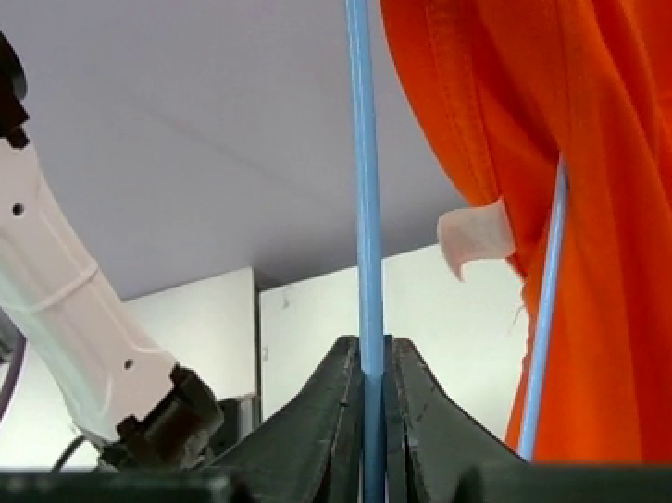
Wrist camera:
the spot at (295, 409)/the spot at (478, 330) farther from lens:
spot at (478, 330)
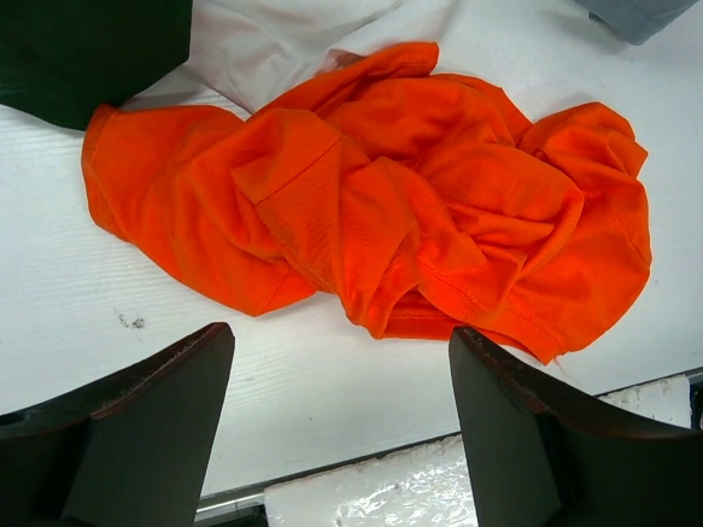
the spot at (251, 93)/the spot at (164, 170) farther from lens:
spot at (251, 93)
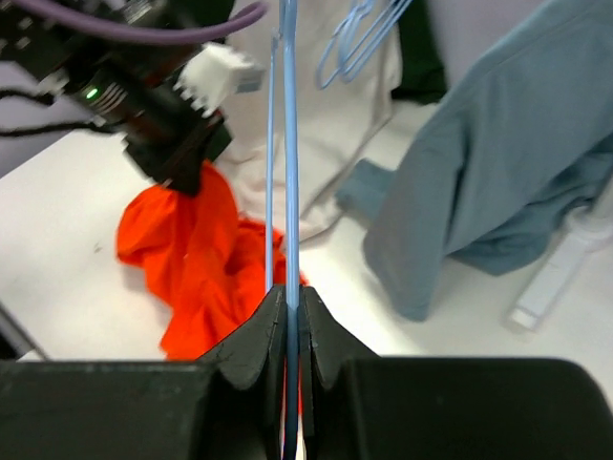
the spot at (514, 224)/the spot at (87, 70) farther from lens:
spot at (514, 224)
